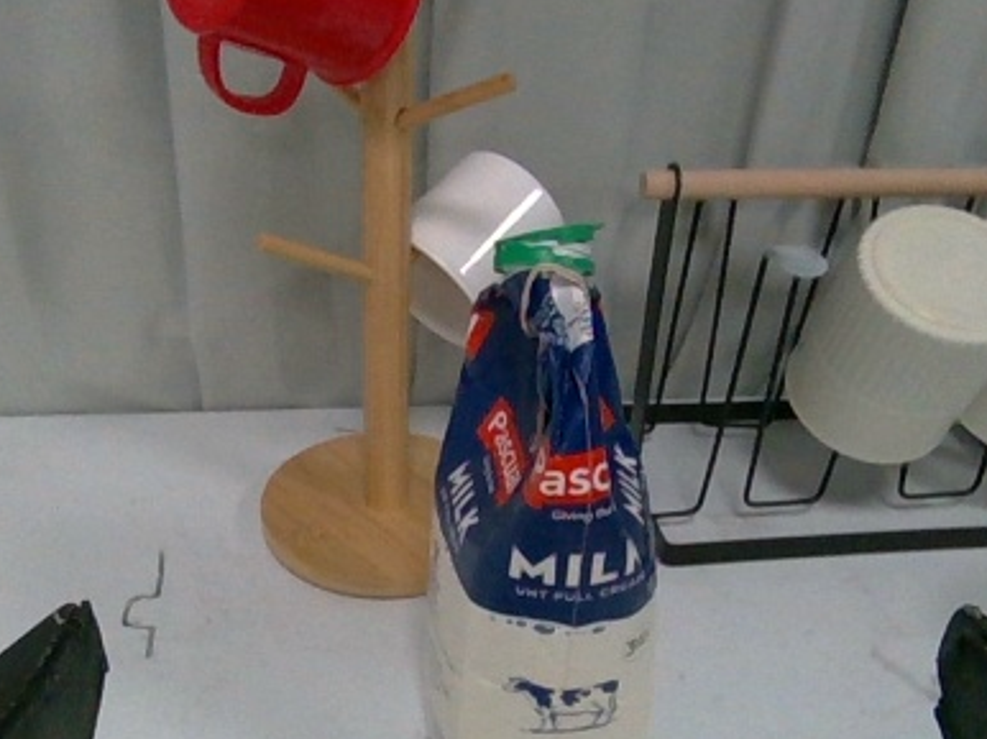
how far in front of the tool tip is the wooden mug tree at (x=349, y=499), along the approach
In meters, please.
0.349 m
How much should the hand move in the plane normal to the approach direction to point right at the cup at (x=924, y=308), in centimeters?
Right: 20.1 cm; down: 10.5 cm
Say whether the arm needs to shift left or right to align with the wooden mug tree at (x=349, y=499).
Left
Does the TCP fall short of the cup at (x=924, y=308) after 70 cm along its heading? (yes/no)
No
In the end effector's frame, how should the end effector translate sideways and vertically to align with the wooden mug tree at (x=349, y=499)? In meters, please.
Left: 0.039 m; down: 0.236 m
